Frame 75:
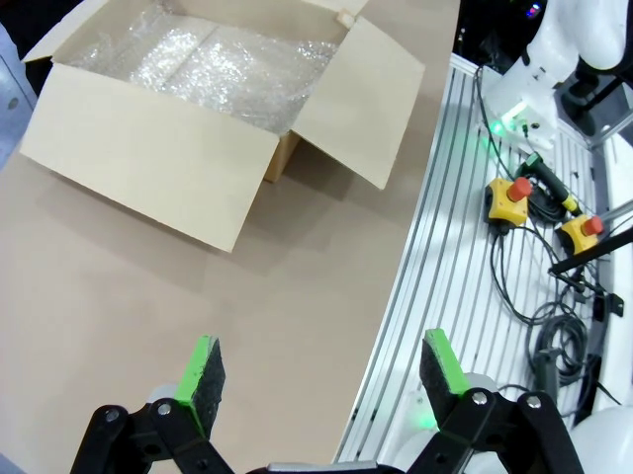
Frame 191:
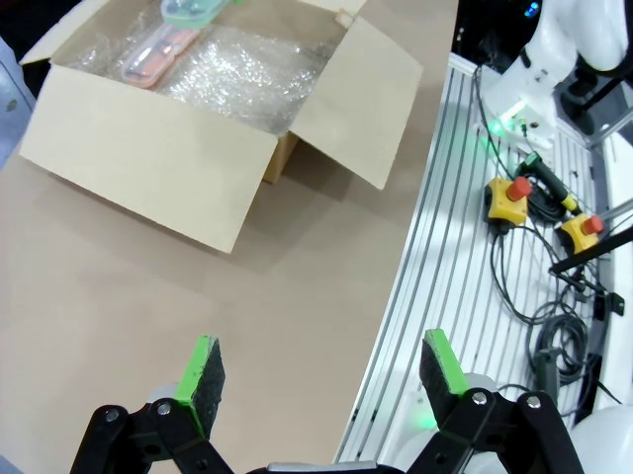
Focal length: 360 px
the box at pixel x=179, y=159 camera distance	34.9 centimeters
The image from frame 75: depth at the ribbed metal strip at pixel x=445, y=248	62.6 centimeters
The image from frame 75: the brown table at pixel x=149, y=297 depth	37.2 centimeters
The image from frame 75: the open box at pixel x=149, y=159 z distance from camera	34.8 centimeters
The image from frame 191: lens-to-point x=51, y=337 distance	33.3 centimeters
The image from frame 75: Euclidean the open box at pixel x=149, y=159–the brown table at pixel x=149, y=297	15.3 centimeters
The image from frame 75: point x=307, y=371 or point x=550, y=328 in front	point x=307, y=371
